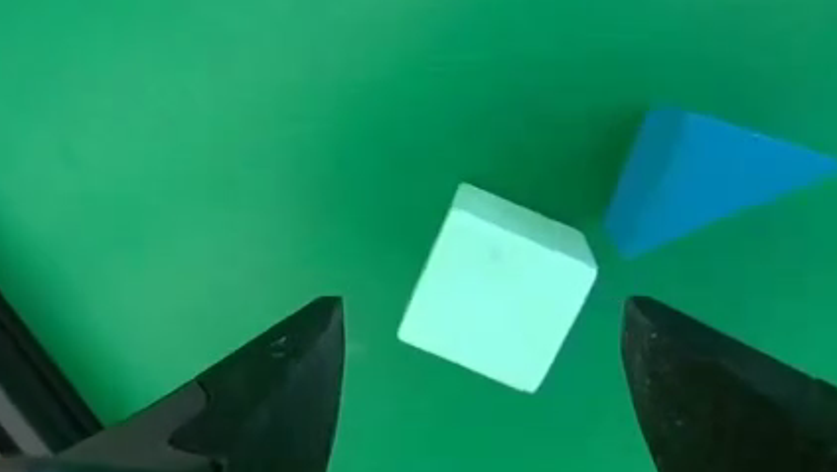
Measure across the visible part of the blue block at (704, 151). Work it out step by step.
Real size ~ 2.0 cm
Opposite edges: (689, 113), (730, 213)
Apparent size = sqrt((730 - 689)**2 + (213 - 113)**2) = 108 px
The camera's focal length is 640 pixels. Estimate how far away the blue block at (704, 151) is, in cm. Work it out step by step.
Depth = focal length * real size / apparent size = 640 * 2.0 / 108 = 11.9 cm
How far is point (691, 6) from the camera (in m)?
0.13
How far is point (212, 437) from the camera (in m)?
0.06
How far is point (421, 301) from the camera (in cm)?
12.4
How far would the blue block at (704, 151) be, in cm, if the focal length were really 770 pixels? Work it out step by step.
Depth = focal length * real size / apparent size = 770 * 2.0 / 108 = 14.3 cm
